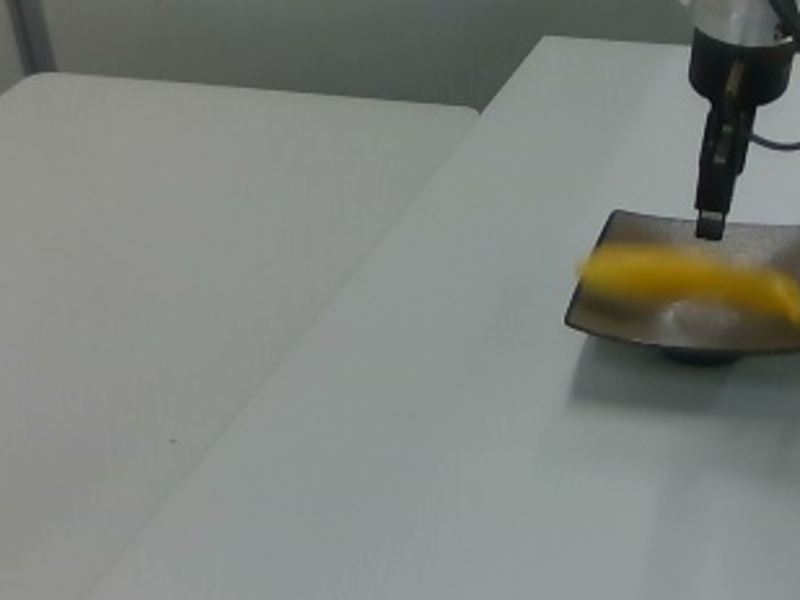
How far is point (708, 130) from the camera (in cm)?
119.6
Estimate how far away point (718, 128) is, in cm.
117.0
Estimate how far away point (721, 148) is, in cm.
116.5
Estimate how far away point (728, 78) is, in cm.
114.3
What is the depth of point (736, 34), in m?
1.109
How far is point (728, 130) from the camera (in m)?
1.172
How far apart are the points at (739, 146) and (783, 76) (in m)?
0.064
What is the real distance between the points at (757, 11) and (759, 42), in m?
0.025
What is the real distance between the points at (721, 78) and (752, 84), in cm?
2.3
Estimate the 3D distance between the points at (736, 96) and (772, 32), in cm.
6.0
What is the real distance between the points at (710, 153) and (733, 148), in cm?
3.6
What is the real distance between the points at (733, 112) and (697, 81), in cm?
3.5
